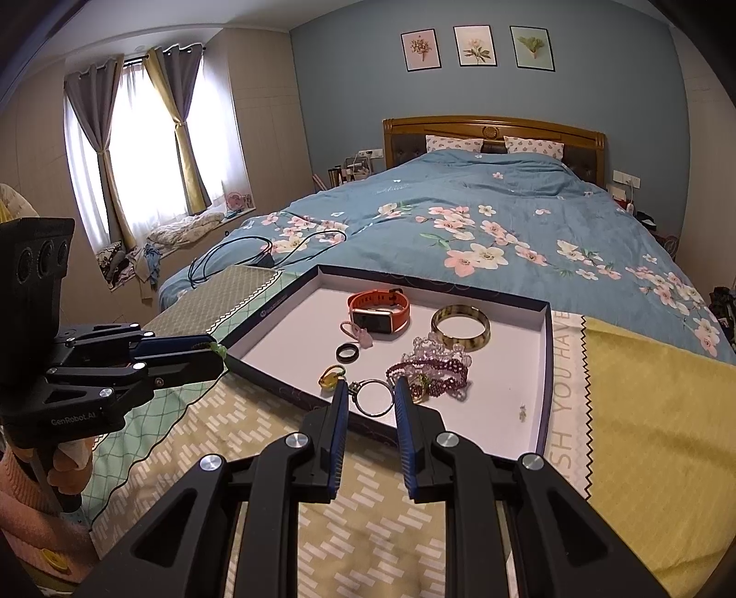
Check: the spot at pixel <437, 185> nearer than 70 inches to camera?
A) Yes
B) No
A)
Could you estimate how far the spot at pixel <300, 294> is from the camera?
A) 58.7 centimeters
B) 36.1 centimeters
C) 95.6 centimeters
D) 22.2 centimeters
B)
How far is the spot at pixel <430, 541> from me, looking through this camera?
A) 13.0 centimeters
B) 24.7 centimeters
A)
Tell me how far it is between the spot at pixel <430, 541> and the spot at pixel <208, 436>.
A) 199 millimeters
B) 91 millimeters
A)
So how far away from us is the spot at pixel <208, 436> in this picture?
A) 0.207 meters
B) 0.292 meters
A)
